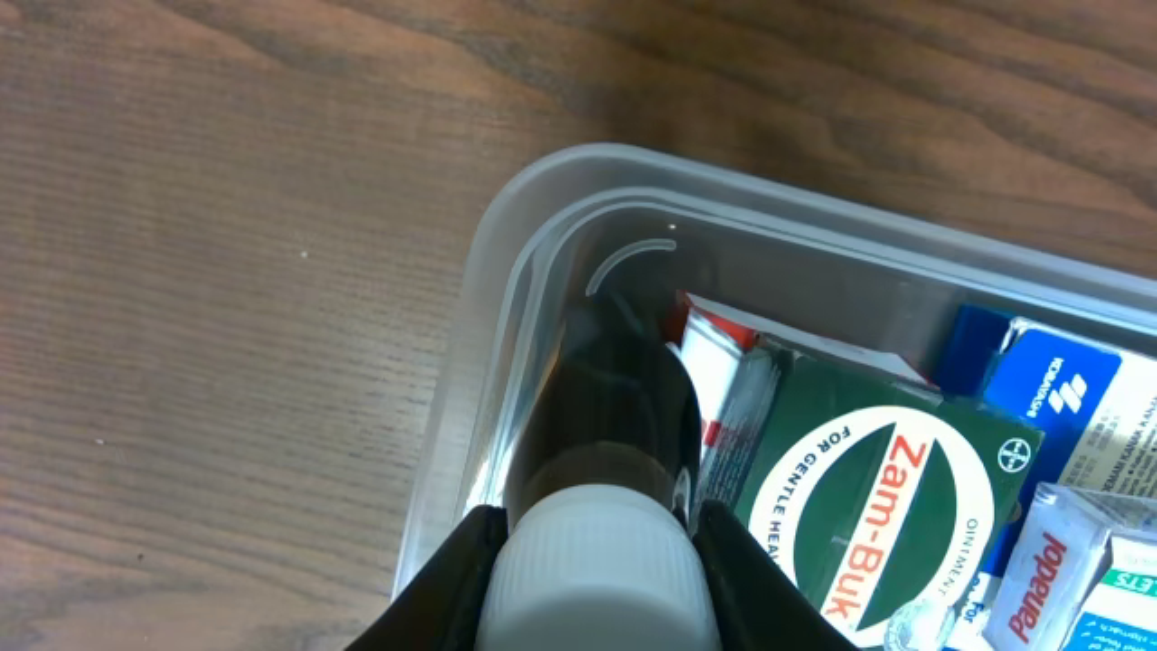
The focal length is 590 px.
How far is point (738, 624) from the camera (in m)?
0.064
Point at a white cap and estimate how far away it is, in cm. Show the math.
Pixel: (597, 579)
Edges: (494, 567), (702, 567)
Apparent size = 702 - 494 = 208 px
Physical size ≈ 2.6 cm
Distance from the camera = focal length * physical size / apparent size = 590 * 2.6 / 208 = 7.4 cm
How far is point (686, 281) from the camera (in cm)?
18.1
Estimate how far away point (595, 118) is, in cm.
17.3
